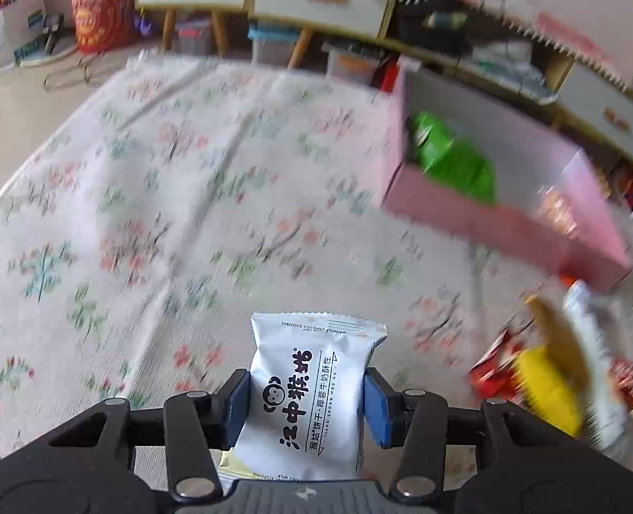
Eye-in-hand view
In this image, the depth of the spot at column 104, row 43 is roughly 990mm.
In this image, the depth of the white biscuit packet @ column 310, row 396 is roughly 127mm.
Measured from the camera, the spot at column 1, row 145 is 712mm away.
